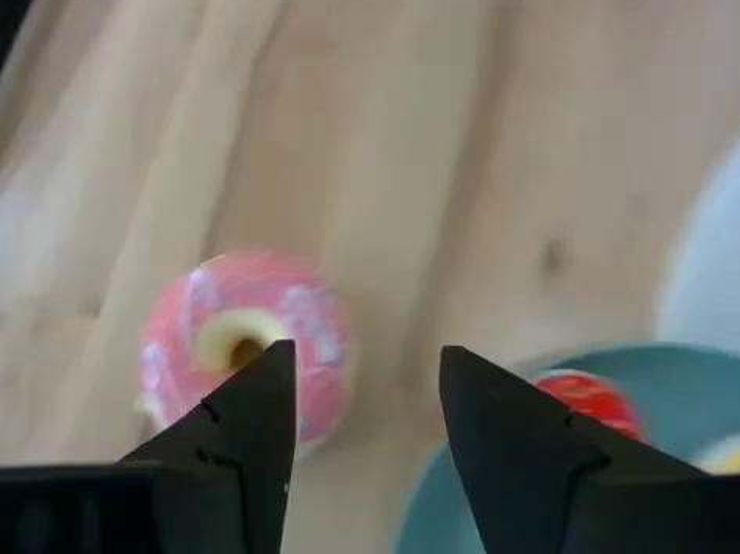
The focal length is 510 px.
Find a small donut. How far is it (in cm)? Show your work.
Position in the image: (573, 387)
Edges: (544, 372), (635, 418)
Apparent span = √((635 − 544)² + (418 − 372)²) = 102 px
Real span ≈ 3.5 cm
Distance = focal length × real span / apparent span = 510 × 3.5 / 102 = 17.5 cm
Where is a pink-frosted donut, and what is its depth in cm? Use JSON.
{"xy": [254, 298], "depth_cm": 19.5}
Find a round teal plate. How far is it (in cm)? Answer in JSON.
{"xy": [709, 395], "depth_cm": 18.6}
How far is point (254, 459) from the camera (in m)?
0.063
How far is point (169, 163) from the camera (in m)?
0.240
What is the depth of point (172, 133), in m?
0.243
